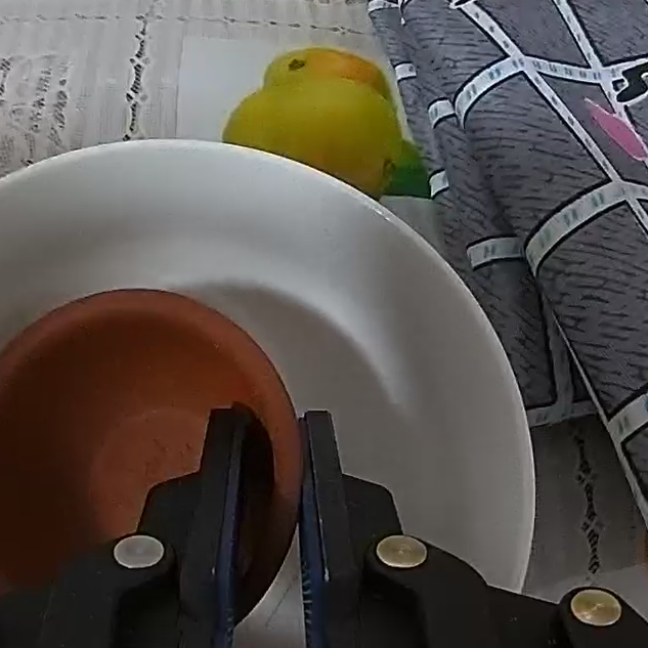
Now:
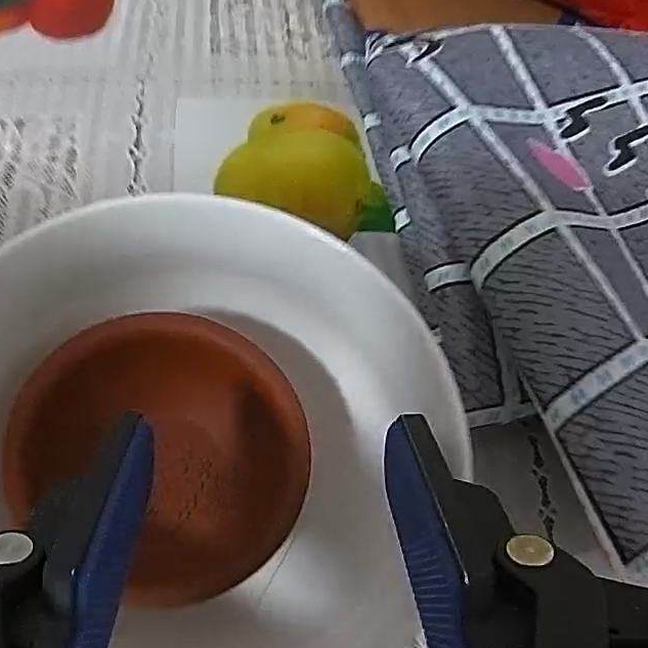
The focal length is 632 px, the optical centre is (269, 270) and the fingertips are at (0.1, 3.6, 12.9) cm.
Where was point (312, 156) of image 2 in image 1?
[336, 107]
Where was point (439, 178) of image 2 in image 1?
[490, 136]
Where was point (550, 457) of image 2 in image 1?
[604, 464]
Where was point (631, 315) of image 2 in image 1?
out of view
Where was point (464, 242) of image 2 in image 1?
[519, 212]
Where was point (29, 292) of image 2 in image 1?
[0, 252]
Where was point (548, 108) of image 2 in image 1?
[603, 66]
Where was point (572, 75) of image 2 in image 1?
[629, 33]
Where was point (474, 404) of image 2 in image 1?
[520, 402]
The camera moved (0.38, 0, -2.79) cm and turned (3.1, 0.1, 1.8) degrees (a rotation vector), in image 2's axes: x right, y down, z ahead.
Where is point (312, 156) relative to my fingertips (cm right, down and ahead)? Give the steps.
Match in image 1: (336, 107)
Lens distortion: small
Without the rotation = (336, 107) rotated by (-3.1, -0.1, -1.8) degrees = (330, 141)
Parallax in x = 330 - 312 = 18 px
Pixels from centre = 330 - 269 = 61 px
Depth = (focal length * move right - pixels from centre * move ahead) / parallax = (632 * 0.38 - 61 * (-2.79)) / 18 = (240.16 - (-170.19)) / 18 = 410.35 / 18 = 22.8 cm
Right of the camera = (x - centre x) * depth / focal length = (312 - 269) * 22.8 / 632 = 1.6 cm
Down from the camera = (y - centre y) * depth / focal length = (156 - 270) * 22.8 / 632 = -4.1 cm
From the fingertips = (right, down, depth) - fingertips = (1.6, -4.1, 22.8) - (0.1, 3.6, 12.9) = (1.5, -7.7, 9.9) cm
Is that point where the fingertips would close? no
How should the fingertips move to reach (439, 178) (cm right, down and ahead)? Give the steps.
Match in image 1: (490, 136)
Lens distortion: too large to triangulate
Depth ≈ 17.1 cm
Right of the camera = (x - centre x) * depth / focal length = (439 - 269) * 17.1 / 632 = 4.6 cm
Down from the camera = (y - centre y) * depth / focal length = (178 - 270) * 17.1 / 632 = -2.5 cm
From the fingertips = (right, down, depth) - fingertips = (4.6, -2.5, 17.1) - (0.1, 3.6, 12.9) = (4.5, -6.1, 4.2) cm
Is that point where the fingertips would close? no
